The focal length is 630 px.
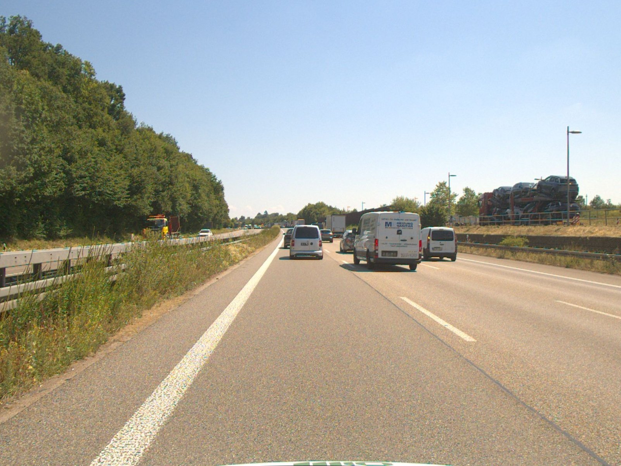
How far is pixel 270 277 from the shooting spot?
67.9ft

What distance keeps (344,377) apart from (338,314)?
511cm

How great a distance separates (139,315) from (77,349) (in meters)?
3.63

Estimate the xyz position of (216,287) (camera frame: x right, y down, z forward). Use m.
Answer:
(-2.52, 1.40, 16.85)

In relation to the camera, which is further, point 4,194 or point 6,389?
point 4,194

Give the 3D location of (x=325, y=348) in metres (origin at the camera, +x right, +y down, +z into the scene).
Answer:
(0.19, 1.48, 8.42)

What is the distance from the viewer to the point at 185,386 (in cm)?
633

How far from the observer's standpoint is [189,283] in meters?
16.7

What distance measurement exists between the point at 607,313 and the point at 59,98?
214 ft

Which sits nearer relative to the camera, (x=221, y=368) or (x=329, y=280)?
(x=221, y=368)

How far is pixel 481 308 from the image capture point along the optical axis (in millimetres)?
13237

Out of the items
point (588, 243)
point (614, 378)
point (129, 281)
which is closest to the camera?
point (614, 378)

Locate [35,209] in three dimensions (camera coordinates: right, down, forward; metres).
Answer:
(-27.55, -2.21, 62.72)

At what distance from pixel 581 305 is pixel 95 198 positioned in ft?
224

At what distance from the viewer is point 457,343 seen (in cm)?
896

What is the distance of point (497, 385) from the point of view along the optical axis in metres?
6.49

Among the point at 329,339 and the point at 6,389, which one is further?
the point at 329,339

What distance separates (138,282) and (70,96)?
75.5 m

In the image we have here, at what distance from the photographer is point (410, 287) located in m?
17.7

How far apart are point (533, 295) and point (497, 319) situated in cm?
498

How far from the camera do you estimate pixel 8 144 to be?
53.2 metres

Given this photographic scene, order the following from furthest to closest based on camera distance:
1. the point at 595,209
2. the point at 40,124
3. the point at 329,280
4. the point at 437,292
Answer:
the point at 40,124 > the point at 595,209 > the point at 329,280 > the point at 437,292

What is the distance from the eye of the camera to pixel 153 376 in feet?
21.7
